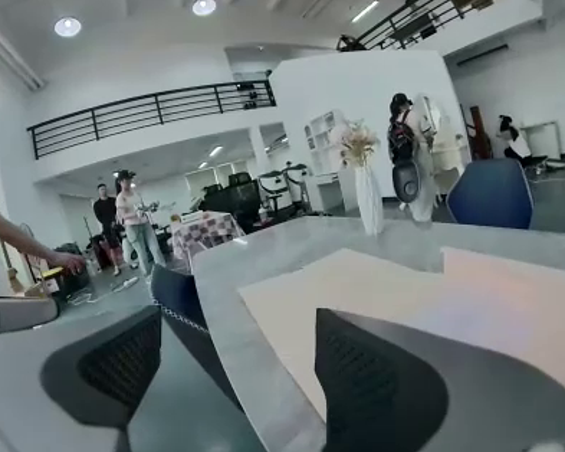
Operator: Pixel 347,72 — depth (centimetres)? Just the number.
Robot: 338.4
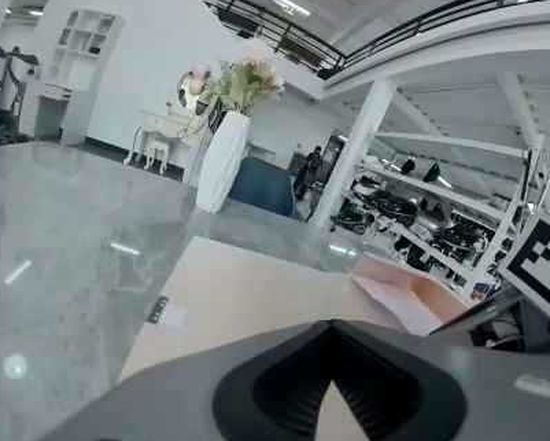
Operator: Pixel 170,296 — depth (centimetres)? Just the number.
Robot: 20.9
